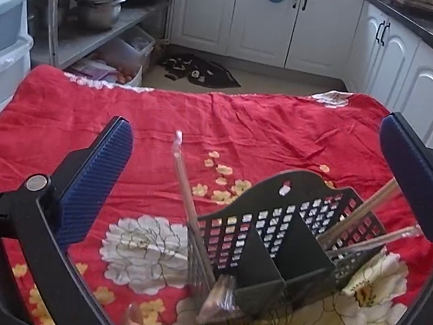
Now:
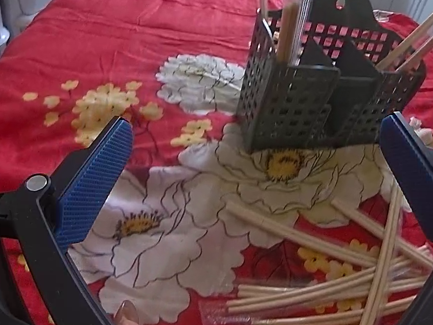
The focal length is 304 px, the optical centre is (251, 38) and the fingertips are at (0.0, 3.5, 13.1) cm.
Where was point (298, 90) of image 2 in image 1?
[241, 303]
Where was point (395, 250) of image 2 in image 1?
out of view
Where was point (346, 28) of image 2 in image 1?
[293, 206]
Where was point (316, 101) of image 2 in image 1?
[263, 298]
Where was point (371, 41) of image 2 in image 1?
[324, 205]
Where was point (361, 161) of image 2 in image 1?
[320, 315]
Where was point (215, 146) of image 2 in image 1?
out of view
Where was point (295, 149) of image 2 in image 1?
[250, 321]
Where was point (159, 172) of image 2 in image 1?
out of view
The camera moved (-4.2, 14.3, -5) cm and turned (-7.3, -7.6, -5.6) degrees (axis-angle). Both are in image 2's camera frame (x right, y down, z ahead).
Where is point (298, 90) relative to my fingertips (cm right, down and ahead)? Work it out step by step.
In image 1: (241, 303)
Lens distortion: too large to triangulate
Depth ≈ 25.5 cm
Right of the camera = (x - centre x) × depth / focal length = (298 - 251) × 25.5 / 304 = 3.9 cm
Down from the camera = (y - centre y) × depth / focal length = (90 - 38) × 25.5 / 304 = 4.4 cm
From the fingertips = (right, down, depth) - fingertips = (3.9, 4.4, 25.5) - (0.0, 3.5, 13.1) = (3.9, 0.9, 12.4) cm
Between the fingers? no
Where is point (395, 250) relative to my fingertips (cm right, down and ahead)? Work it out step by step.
In image 1: out of view, so can't triangulate
Depth ≈ 19.2 cm
Right of the camera ≈ 12.4 cm
Down from the camera ≈ 18.3 cm
From the fingertips = (right, down, depth) - fingertips = (12.4, 18.3, 19.2) - (0.0, 3.5, 13.1) = (12.4, 14.8, 6.1) cm
Between the fingers? no
